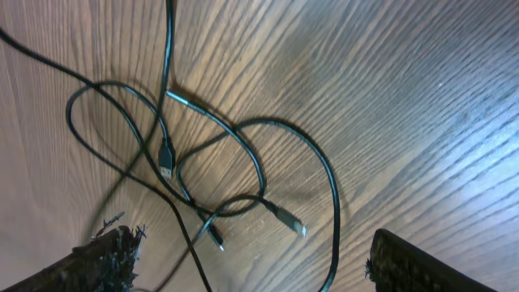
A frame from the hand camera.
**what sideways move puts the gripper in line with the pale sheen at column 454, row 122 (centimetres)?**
11.7 cm right

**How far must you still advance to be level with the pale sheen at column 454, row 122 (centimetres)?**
7.6 cm

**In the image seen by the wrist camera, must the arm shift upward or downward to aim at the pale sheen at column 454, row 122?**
up

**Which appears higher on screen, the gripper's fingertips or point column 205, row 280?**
the gripper's fingertips

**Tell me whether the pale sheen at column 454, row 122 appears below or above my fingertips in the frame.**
above

